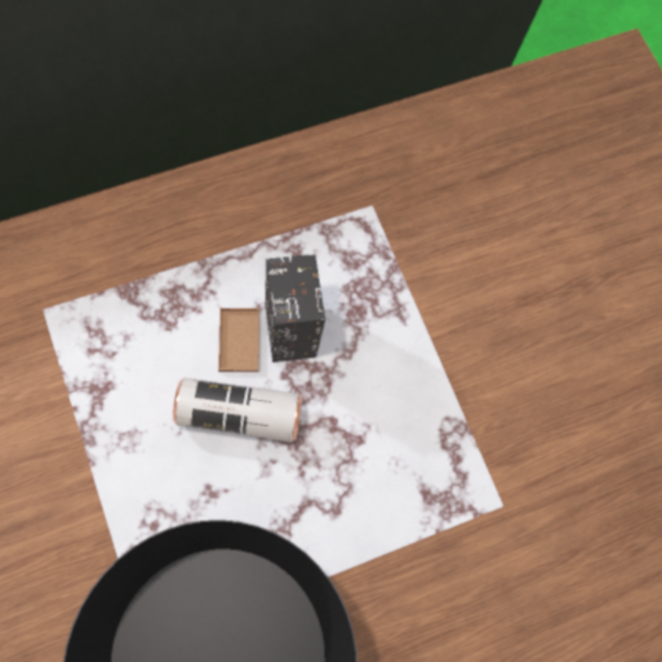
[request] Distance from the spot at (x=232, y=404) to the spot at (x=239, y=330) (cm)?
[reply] 11.2
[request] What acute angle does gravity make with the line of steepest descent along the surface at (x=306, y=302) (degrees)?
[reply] 90
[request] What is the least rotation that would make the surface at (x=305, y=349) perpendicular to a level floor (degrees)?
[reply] 0
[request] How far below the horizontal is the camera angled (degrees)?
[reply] 71
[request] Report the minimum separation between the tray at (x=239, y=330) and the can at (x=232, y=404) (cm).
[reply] 2.2
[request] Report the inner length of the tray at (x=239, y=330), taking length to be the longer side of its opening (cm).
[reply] 7.2
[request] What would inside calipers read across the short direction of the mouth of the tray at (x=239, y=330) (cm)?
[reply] 4.3
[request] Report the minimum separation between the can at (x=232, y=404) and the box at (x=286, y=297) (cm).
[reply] 3.8
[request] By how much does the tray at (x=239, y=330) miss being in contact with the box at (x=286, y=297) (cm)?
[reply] 0.7
